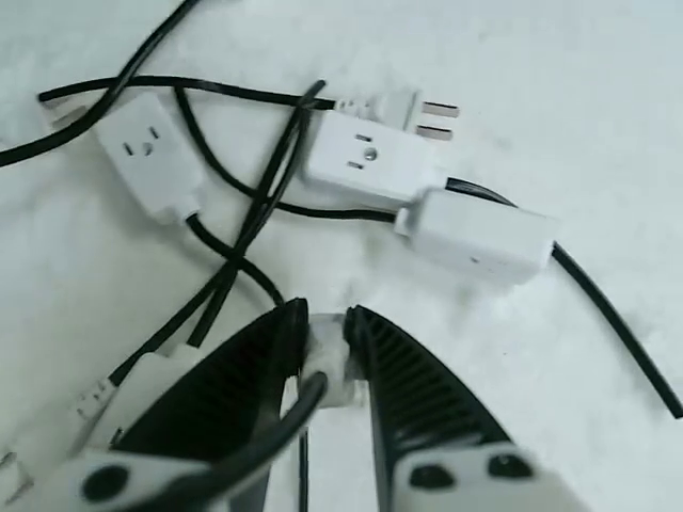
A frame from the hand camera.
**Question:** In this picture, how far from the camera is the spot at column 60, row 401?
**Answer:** approximately 187mm

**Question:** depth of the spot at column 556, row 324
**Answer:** approximately 192mm

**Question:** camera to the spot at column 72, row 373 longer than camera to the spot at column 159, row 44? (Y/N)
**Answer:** N

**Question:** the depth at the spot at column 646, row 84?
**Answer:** approximately 218mm

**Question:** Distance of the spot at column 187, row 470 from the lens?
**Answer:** approximately 74mm

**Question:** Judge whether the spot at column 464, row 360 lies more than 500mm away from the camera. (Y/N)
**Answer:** N

